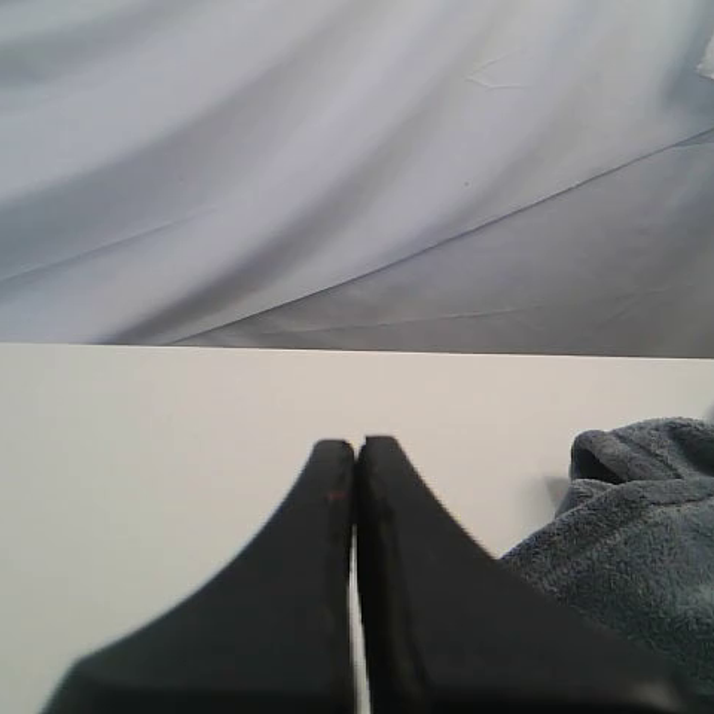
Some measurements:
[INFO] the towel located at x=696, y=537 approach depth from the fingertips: 3.4 inches.
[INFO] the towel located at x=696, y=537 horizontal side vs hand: Right.
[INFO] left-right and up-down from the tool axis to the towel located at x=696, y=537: Right by 4.1 inches, down by 2.7 inches.
